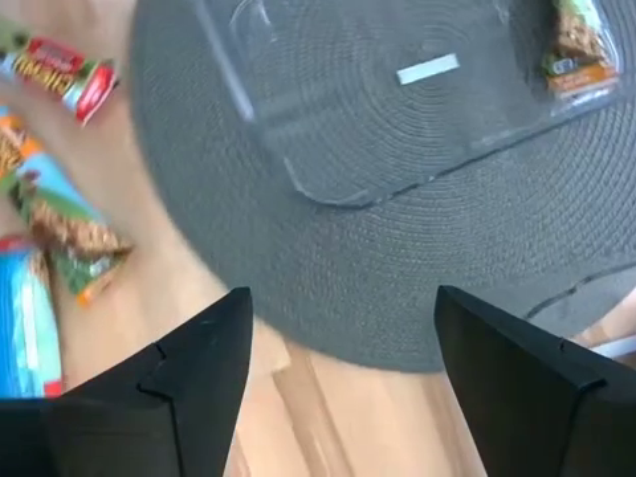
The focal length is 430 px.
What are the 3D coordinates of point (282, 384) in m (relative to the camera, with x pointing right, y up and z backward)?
(-0.021, -0.087, -0.256)

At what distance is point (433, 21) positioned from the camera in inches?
10.74

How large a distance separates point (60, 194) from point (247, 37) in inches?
5.69

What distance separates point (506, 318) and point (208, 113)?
22.6cm

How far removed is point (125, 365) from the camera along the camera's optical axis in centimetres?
6.8

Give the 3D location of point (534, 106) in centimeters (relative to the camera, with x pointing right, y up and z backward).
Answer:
(13.7, 8.4, -27.3)

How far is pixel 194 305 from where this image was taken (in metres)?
0.256

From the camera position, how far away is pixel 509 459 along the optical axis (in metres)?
0.075

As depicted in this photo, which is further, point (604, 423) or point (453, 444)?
point (453, 444)

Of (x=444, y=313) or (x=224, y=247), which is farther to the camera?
(x=224, y=247)

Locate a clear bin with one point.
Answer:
(448,92)

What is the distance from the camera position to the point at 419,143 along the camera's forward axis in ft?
0.880

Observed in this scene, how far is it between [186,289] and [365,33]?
0.193 m

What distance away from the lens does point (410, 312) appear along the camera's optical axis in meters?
0.262

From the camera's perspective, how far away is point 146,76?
0.263 m

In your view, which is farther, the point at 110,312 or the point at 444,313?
the point at 110,312

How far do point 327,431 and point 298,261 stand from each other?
102 millimetres

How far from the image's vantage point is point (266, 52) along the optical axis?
0.267 meters
